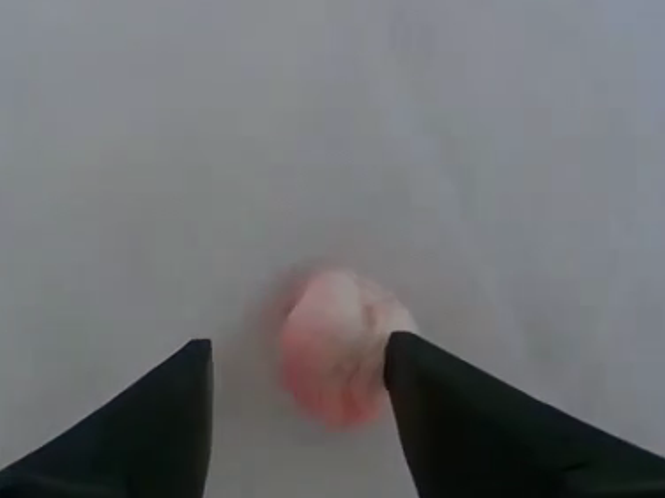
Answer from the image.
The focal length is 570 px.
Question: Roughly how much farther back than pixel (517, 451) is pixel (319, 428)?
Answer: Roughly 6.1 centimeters.

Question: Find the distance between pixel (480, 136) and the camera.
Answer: 14.4 centimeters from the camera.

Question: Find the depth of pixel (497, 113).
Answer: It's roughly 14.6 centimeters from the lens.

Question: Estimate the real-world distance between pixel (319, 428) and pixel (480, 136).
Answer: Estimated: 7.9 centimeters.

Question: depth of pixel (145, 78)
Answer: It's about 13.9 centimeters away.

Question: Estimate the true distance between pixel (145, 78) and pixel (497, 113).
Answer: I get 8.7 centimeters.

